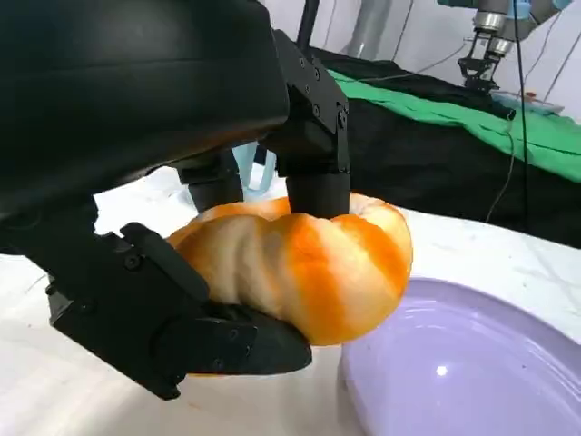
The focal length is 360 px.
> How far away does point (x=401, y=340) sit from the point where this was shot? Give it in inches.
9.9 inches.
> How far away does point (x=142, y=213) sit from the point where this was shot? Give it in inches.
13.4 inches.
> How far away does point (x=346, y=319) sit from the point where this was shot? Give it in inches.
4.0 inches.
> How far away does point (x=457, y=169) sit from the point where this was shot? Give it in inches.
26.7 inches.
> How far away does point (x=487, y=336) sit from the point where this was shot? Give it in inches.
10.7 inches.
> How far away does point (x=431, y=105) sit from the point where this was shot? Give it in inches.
28.5 inches.
